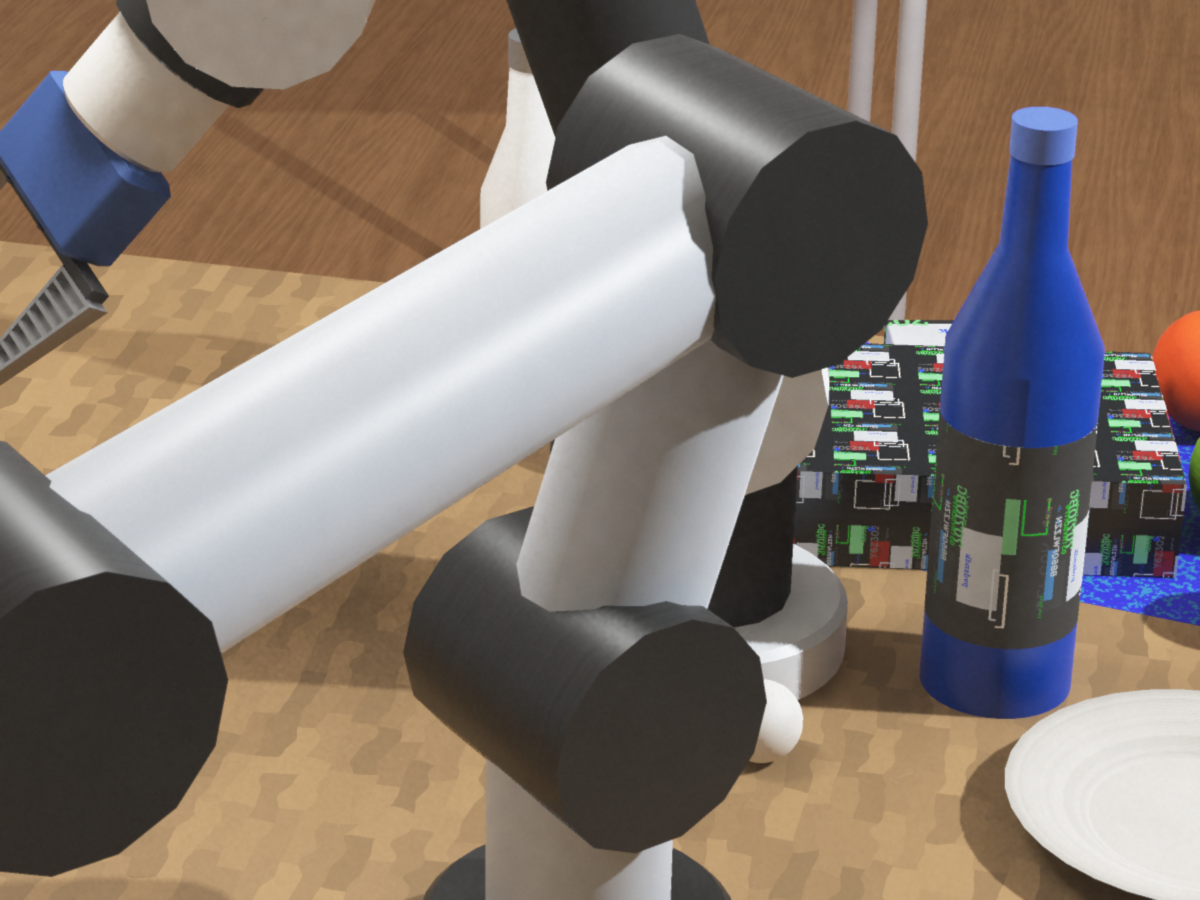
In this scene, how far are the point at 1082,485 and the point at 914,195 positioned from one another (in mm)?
339

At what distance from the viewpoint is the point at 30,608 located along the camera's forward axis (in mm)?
962

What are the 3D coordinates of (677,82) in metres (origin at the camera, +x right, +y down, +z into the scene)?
(0.030, -0.143, 1.260)

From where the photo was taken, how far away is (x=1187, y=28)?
14.655 feet

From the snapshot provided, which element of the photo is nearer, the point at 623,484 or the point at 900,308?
the point at 623,484

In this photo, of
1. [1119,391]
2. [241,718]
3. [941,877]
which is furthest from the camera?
[1119,391]

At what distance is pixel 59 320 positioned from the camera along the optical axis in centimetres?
156.3

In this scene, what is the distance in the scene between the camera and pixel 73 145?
5.089ft

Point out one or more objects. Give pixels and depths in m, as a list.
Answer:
- bottle (1015, 452): 1.529 m

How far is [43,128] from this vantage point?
61.57 inches

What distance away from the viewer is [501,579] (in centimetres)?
131.4

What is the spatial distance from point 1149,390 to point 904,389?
0.448ft

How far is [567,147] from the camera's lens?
127.9cm

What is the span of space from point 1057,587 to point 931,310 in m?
2.063

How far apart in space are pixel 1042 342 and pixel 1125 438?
0.818 feet

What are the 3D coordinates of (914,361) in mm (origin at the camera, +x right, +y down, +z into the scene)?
(177, -50, 1824)

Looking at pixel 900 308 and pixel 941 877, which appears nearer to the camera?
pixel 941 877

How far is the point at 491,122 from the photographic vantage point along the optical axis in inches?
161.30
